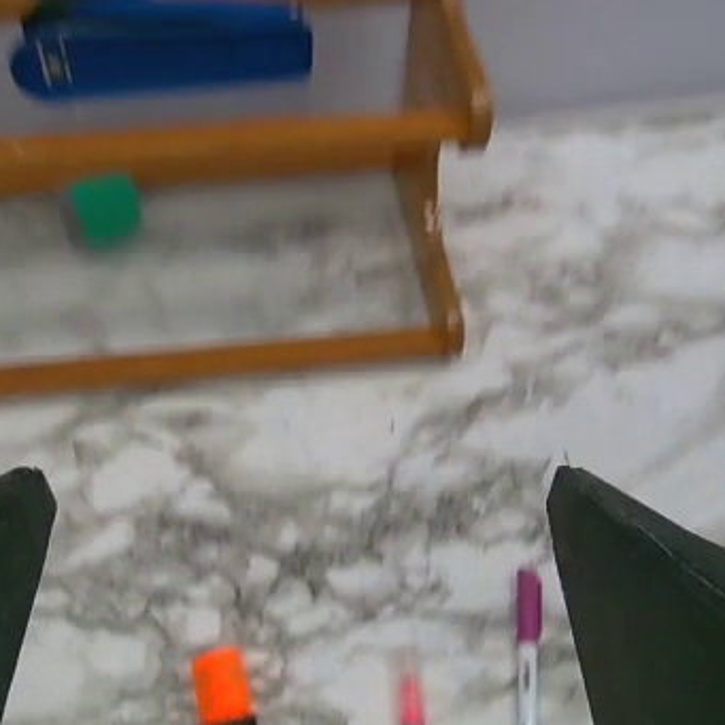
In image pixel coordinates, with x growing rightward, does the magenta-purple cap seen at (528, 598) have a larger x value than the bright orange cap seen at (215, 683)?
yes

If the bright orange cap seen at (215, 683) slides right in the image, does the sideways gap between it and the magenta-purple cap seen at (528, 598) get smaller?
yes

